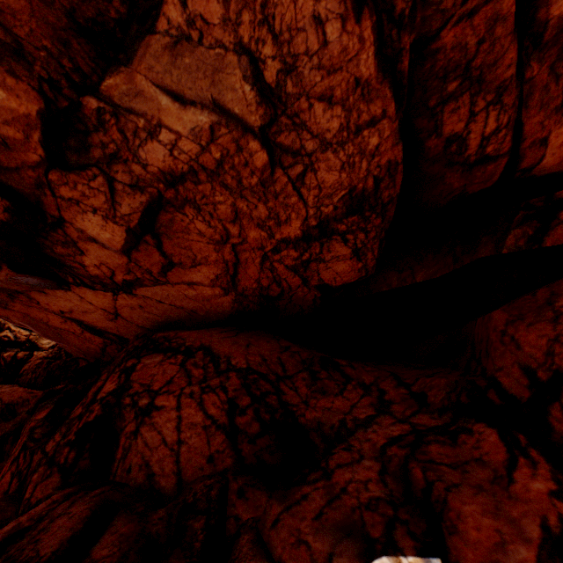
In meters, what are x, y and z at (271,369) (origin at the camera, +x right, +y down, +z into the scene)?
(-0.22, 1.95, 6.26)

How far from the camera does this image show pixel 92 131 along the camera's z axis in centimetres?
559

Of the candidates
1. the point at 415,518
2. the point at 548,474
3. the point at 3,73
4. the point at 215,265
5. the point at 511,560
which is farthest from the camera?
the point at 215,265

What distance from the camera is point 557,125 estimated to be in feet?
18.5

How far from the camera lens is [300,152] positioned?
565 centimetres

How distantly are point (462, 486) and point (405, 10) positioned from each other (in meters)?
7.10

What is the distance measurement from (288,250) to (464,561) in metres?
5.88

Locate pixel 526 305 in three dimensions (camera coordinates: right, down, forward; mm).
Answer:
(3862, 381, 4438)

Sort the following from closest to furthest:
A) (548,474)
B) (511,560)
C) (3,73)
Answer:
(511,560)
(548,474)
(3,73)

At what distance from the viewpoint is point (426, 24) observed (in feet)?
15.2

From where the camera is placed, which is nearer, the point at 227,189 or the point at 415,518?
the point at 415,518

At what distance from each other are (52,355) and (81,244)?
31802 mm

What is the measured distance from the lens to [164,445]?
5215 millimetres

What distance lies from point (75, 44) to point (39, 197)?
10.7 feet

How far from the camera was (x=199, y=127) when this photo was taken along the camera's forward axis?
18.0 ft

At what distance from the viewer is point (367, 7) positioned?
4371 mm

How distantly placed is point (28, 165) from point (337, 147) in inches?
252

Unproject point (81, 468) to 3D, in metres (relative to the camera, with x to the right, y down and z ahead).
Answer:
(-3.85, 3.60, 5.42)

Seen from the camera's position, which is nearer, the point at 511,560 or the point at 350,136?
the point at 511,560

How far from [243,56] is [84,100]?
3166mm

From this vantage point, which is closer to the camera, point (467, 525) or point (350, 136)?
point (467, 525)

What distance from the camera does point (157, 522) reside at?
162 inches

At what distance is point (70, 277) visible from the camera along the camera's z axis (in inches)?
335
